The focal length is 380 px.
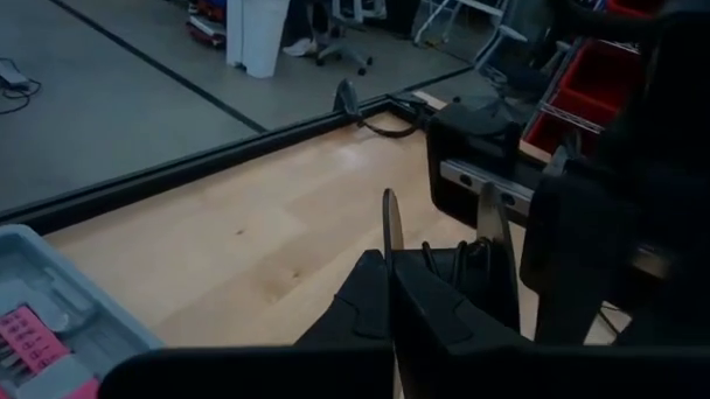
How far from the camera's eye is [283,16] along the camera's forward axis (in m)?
2.638

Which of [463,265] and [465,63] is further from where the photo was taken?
[465,63]

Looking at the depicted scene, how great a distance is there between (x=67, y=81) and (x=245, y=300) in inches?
98.26

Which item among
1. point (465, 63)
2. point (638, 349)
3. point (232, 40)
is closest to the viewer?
point (638, 349)

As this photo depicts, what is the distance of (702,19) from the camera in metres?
0.096

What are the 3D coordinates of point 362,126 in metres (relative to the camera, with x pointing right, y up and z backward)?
(0.012, 0.119, -0.618)

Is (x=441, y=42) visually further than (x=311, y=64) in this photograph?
Yes

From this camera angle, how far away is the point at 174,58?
8.966 ft

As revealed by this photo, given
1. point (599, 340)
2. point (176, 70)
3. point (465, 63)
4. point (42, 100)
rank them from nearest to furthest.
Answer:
point (599, 340)
point (42, 100)
point (176, 70)
point (465, 63)

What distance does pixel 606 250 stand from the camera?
4.64 inches

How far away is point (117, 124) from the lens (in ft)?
6.267

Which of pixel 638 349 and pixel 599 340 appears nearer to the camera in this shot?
pixel 638 349

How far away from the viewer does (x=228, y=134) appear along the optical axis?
207.1cm

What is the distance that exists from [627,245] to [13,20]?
3.673 m

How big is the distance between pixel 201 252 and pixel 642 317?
31.6cm

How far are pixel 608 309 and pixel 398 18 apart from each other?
4721 millimetres

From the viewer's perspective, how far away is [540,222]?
0.423 ft

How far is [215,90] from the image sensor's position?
2.473 meters

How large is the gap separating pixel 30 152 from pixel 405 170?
179.1 centimetres

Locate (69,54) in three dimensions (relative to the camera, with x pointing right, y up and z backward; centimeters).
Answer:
(-181.5, 92.4, -239.6)

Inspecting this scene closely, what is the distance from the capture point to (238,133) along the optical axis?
2108mm

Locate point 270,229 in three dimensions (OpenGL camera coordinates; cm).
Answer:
(-8.5, -3.0, -38.1)

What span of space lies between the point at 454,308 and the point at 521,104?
3.301 meters
